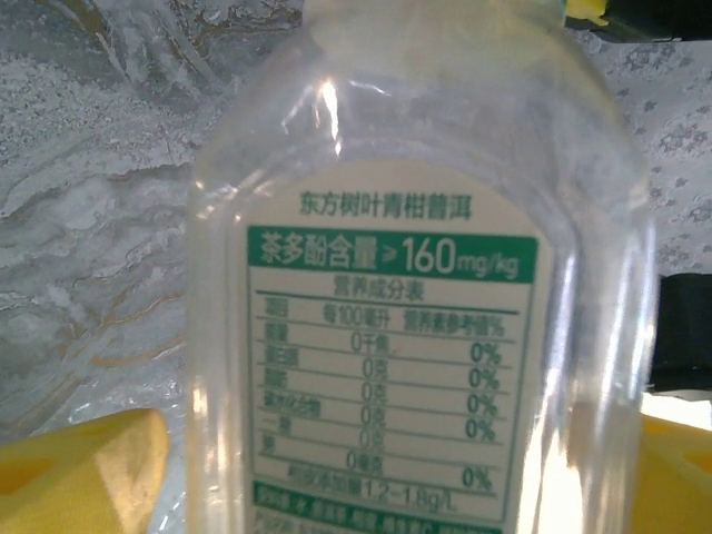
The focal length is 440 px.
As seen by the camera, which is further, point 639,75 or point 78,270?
point 639,75

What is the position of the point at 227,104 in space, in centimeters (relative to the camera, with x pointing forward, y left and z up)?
(22.2, 6.8, 8.4)

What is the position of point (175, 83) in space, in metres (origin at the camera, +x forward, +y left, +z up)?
(0.205, 0.088, 0.087)

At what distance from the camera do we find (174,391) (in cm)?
18.0

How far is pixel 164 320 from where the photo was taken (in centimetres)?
18.3

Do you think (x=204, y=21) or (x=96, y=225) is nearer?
(x=96, y=225)

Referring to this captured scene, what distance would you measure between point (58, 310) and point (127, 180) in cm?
5.9

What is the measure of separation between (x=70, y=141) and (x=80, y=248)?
0.043 metres

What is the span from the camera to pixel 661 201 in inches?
22.93

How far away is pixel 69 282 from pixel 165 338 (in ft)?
0.136

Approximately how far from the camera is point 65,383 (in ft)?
0.511

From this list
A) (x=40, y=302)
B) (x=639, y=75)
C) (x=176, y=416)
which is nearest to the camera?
(x=40, y=302)

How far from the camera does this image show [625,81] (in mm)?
509

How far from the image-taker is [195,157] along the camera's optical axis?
205 millimetres

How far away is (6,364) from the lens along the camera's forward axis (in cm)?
14.6

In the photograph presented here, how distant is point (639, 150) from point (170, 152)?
57.6 cm

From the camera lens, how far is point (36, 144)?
0.534 ft

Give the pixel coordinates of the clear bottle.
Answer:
(423, 167)
